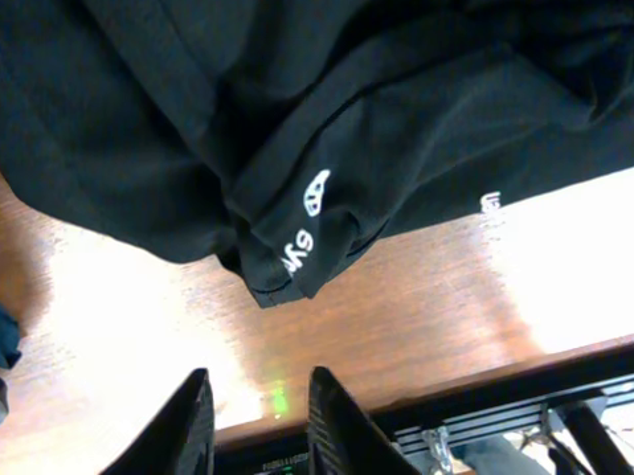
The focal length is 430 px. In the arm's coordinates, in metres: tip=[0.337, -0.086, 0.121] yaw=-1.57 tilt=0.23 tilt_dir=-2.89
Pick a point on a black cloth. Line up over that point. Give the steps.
Black cloth: pixel (237, 118)
Going straight down, the gripper lands at: (251, 192)
Offset right in the image ≈ -0.005 m
Offset up in the image ≈ 0.023 m
Image right, in the arm's axes = (cos(yaw), sin(yaw)) = (cos(-1.57), sin(-1.57)) = (0.001, -1.000)
Image up, in the arm's axes = (-sin(yaw), cos(yaw)) = (1.000, 0.001)
Move = offset right × image right + offset up × image up = -0.005 × (0.001, -1.000) + 0.023 × (1.000, 0.001) = (0.023, 0.005) m
New position = tip + move = (0.337, -0.086) + (0.023, 0.005) = (0.360, -0.081) m
Length of the move = √(0.023² + 0.005²) = 0.024 m
Lined up to begin with (within 0.02 m)? 0.024 ≥ 0.02, so no
